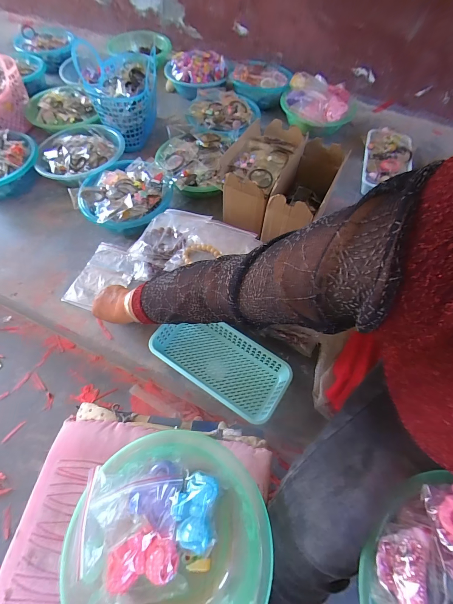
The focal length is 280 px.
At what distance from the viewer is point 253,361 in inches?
23.05

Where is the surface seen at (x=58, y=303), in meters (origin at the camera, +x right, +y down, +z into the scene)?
(-0.384, 0.004, 0.649)

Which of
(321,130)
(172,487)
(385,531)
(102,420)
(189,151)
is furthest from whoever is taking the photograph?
(321,130)

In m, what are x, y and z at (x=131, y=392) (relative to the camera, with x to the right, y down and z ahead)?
(-0.245, 0.232, 0.728)

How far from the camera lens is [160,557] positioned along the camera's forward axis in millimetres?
344

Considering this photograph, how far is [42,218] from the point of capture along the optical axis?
0.767 meters

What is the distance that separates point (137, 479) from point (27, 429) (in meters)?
0.476

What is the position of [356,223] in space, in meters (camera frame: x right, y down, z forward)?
(0.097, -0.059, 0.212)

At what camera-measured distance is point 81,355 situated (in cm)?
77.2

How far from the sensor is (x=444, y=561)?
303mm

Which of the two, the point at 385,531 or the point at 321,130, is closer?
the point at 385,531

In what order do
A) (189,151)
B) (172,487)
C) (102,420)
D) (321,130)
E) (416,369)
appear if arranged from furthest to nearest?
1. (321,130)
2. (189,151)
3. (102,420)
4. (172,487)
5. (416,369)

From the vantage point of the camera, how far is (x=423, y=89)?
0.964 meters

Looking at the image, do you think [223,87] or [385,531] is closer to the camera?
[385,531]

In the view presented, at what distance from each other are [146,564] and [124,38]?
168.5cm

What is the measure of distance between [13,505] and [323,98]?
1.337 meters

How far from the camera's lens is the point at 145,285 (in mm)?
484

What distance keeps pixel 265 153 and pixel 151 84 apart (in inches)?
20.79

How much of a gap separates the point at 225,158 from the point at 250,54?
0.799 meters

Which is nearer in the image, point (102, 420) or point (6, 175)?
point (102, 420)

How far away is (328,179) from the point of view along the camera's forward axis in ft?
2.359

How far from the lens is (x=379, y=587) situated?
0.293m

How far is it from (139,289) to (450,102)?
1220mm
